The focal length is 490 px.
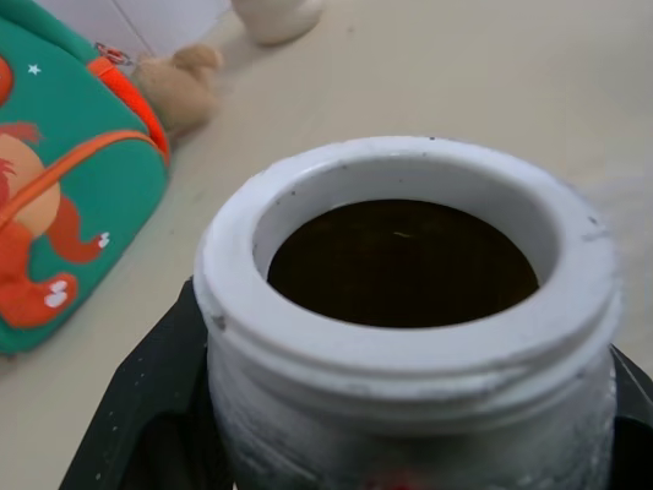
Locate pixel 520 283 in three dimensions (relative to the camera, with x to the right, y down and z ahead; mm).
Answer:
(26, 5, 65)

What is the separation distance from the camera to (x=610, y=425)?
61mm

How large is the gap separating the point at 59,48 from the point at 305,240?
15.87 inches

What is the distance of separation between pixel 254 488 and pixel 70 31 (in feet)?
1.411

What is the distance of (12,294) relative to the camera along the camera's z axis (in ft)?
1.161

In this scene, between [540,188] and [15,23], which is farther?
[15,23]

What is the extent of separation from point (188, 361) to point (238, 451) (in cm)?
1.3

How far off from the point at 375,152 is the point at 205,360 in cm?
3.7

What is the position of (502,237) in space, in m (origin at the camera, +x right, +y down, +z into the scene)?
(0.024, -0.001, 0.066)

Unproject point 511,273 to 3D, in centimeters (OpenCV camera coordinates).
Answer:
(2.5, 0.4, 6.6)

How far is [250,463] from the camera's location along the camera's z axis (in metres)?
0.061

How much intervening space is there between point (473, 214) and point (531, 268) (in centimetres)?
1.1

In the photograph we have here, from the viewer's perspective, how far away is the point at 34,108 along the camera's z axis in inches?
14.30

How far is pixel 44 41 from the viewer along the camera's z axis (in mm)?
375

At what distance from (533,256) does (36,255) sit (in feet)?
1.256

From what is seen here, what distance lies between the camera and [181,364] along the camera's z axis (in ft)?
0.210

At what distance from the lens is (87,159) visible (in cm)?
37.2

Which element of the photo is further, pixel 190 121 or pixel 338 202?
pixel 190 121

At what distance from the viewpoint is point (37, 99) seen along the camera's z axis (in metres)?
0.365

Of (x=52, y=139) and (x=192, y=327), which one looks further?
(x=52, y=139)

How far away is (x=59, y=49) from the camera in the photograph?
377 mm
